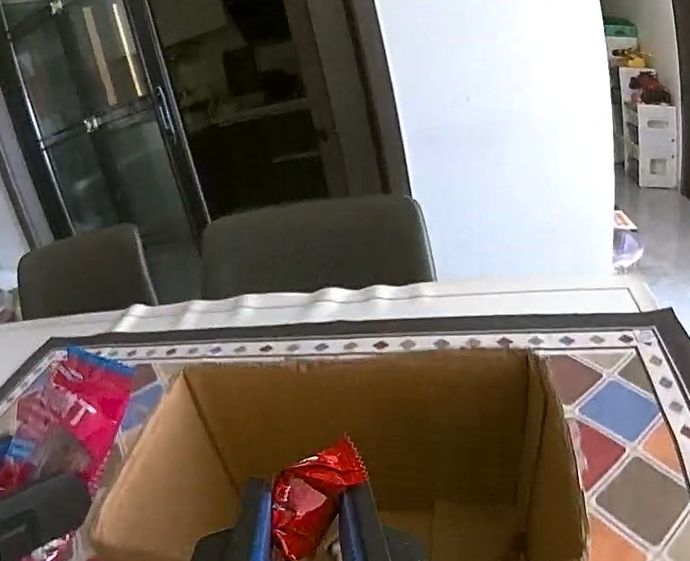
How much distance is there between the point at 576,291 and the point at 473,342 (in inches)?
7.11

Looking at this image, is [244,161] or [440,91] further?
[244,161]

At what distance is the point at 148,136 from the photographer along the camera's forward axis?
1620 millimetres

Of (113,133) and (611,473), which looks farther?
(113,133)

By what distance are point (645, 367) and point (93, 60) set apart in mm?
1827

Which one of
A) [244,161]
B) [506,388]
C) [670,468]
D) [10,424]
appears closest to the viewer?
[506,388]

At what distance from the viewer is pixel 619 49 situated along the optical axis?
10.333 feet

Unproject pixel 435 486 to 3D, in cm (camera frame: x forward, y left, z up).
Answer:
(32.9, -6.6, -14.4)

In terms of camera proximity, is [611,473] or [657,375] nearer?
[611,473]

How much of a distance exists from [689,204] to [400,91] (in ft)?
8.36

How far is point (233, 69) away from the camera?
341.6cm

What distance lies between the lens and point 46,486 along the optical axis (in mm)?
113

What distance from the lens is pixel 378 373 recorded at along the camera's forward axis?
0.965 ft

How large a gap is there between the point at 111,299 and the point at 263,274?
381 millimetres

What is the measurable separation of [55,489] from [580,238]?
58.38 inches

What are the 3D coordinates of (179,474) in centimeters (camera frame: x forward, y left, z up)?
(29.1, 10.6, -12.3)

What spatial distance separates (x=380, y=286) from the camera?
2.337ft

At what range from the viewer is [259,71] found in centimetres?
339.5

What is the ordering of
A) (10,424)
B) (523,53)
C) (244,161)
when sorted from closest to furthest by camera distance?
1. (10,424)
2. (523,53)
3. (244,161)

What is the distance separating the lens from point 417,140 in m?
1.33

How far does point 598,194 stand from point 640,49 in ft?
9.23

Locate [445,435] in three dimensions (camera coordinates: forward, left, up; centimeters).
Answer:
(30.8, -6.6, -9.8)

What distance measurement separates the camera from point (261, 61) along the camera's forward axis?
336.1 centimetres
